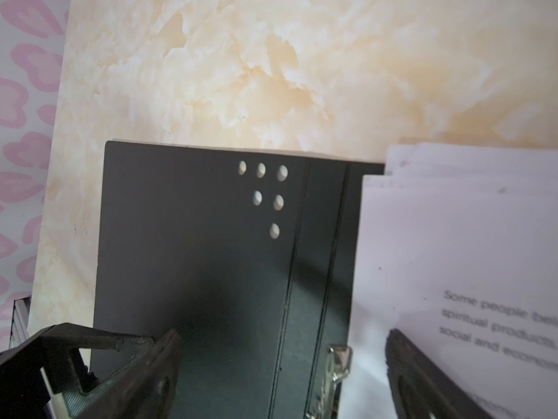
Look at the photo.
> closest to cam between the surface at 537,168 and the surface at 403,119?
the surface at 537,168
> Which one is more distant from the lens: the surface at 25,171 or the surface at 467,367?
the surface at 25,171
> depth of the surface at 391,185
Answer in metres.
0.098 m
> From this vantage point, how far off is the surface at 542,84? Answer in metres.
0.075 m
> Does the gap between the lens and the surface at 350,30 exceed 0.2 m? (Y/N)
N
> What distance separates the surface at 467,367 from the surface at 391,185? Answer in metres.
0.066 m
